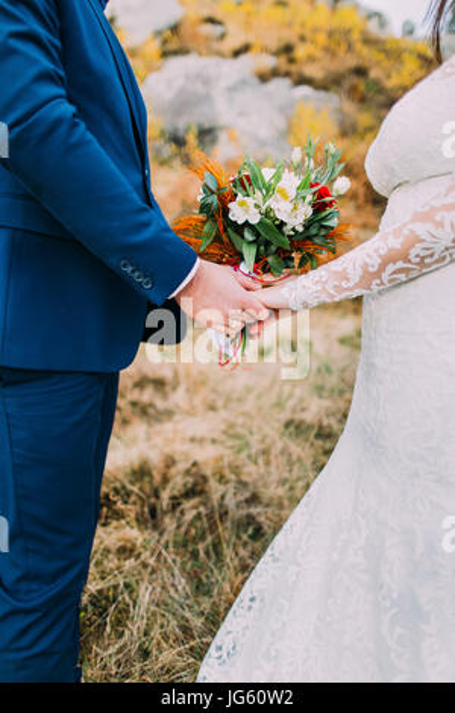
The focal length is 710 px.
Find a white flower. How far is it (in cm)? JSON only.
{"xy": [284, 196], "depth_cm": 121.4}
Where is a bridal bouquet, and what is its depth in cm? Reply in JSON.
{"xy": [267, 219], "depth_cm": 121.7}
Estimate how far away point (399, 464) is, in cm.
114.8
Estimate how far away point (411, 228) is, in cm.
106.4
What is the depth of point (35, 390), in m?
1.06
